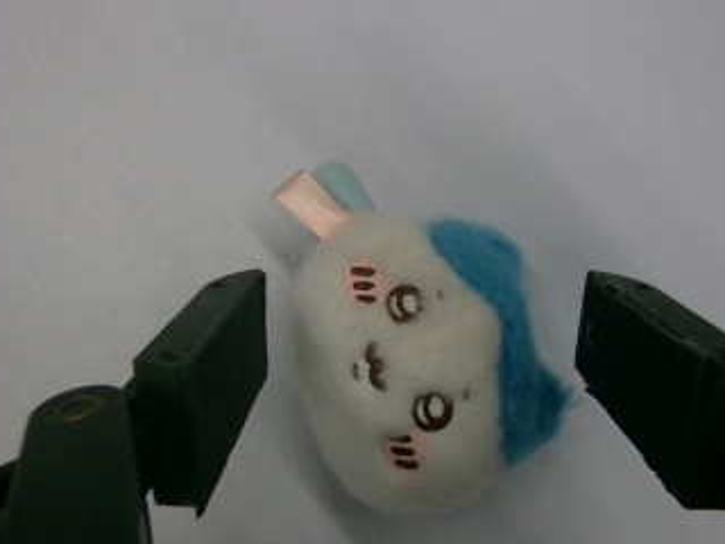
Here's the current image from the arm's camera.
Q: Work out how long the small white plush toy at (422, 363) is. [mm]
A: 80 millimetres.
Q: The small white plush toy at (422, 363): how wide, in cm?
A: 5.0 centimetres.
